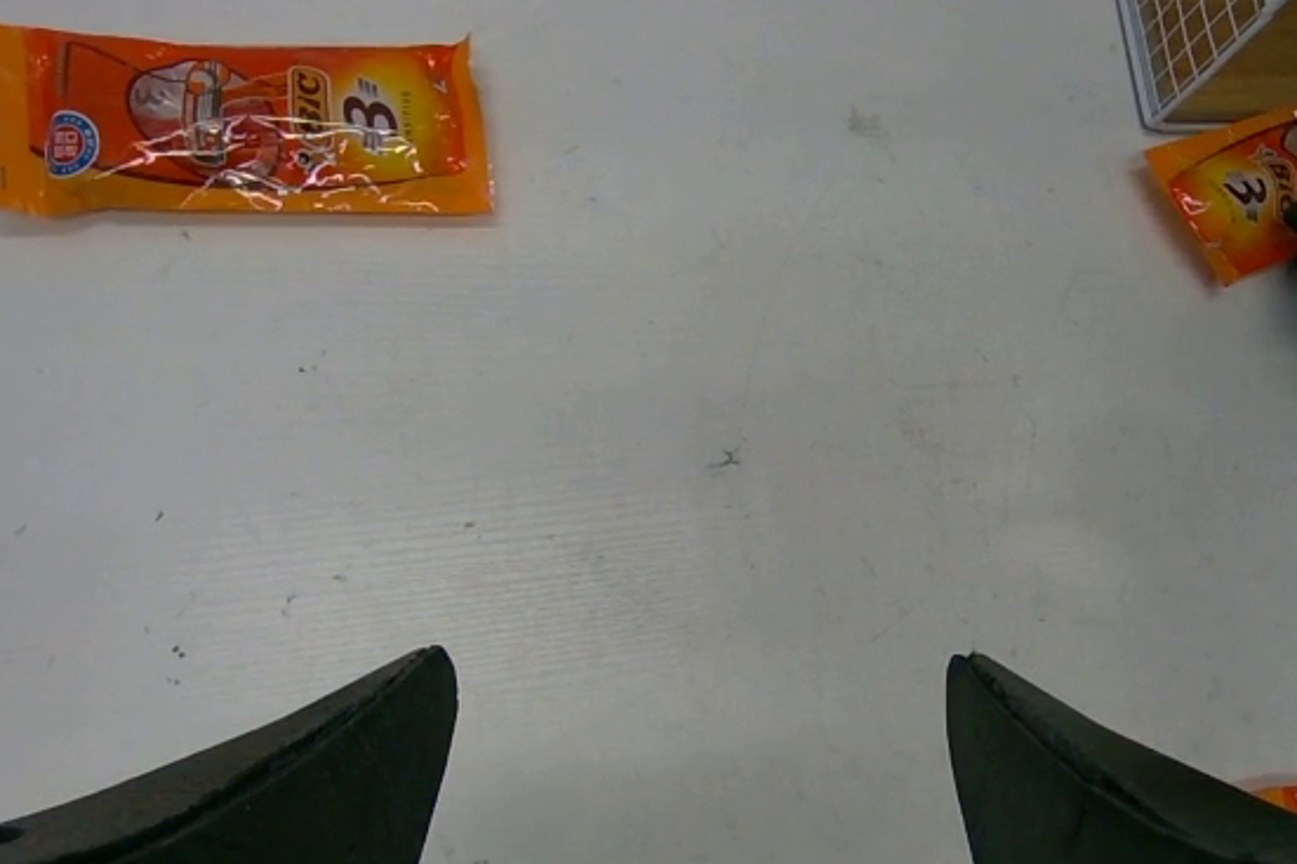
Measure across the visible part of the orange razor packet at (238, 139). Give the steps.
True size ≈ 6.1 cm
Edges: (238, 48), (238, 208)
Size in pixels = 208 − 48 = 160 px
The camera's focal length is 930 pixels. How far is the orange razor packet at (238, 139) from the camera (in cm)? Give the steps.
Depth = focal length × true size / size in pixels = 930 × 6.1 / 160 = 35.5 cm
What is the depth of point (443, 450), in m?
0.364
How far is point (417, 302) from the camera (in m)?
0.370
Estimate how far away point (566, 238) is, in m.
0.385
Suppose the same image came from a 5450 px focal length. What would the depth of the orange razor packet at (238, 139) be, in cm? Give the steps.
Depth = focal length × true size / size in pixels = 5450 × 6.1 / 160 = 207.8 cm
